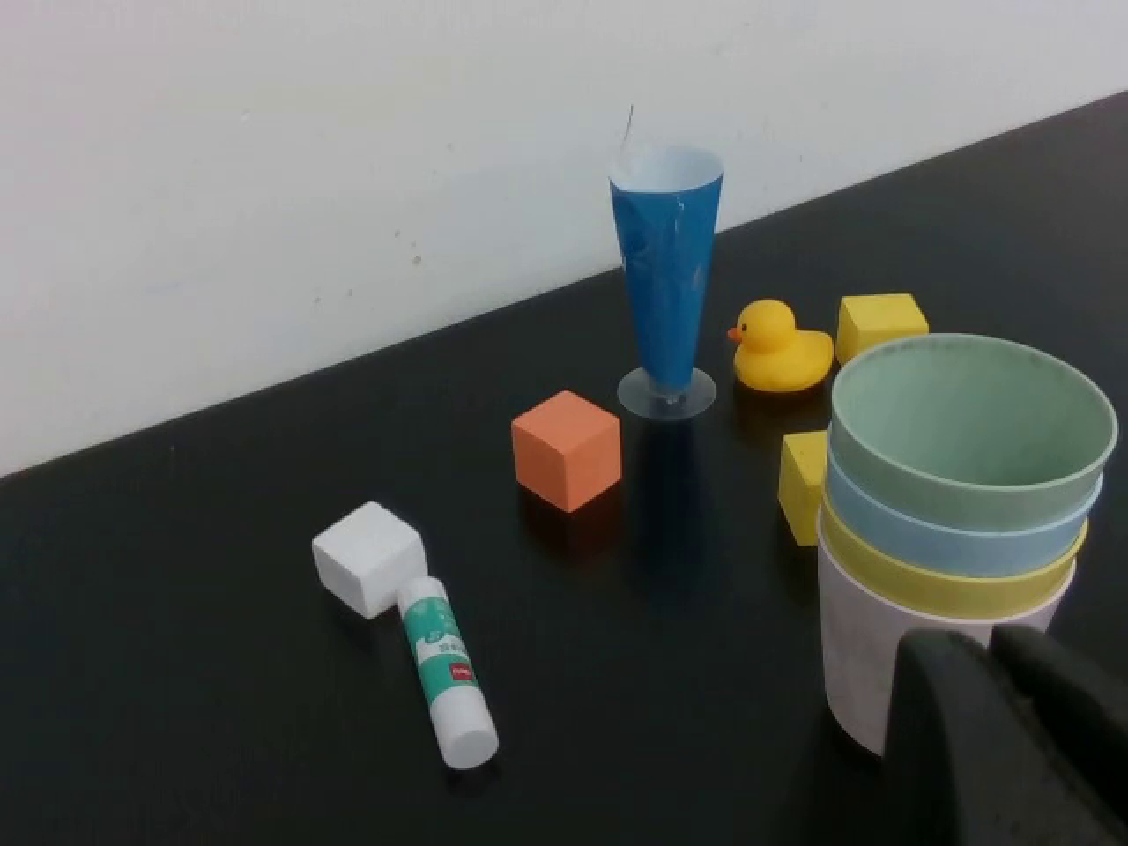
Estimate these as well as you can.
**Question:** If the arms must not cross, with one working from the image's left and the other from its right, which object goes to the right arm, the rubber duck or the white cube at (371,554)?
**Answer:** the rubber duck

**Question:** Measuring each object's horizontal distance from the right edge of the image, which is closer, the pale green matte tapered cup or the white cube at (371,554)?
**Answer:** the pale green matte tapered cup

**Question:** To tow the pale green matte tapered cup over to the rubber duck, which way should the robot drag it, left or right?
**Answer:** left

